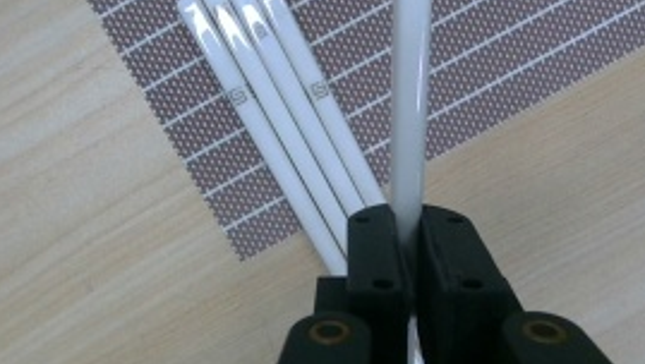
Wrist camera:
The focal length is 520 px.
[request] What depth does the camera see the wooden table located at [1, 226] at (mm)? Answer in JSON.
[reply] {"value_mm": 177}
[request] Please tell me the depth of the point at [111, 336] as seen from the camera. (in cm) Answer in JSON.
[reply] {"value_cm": 17.9}
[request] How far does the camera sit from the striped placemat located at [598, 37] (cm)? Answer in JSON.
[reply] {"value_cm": 16.6}
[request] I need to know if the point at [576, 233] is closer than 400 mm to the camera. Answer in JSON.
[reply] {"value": true}
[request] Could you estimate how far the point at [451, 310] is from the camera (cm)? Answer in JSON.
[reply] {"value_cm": 7.4}
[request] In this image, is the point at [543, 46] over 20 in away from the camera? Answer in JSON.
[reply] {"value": false}
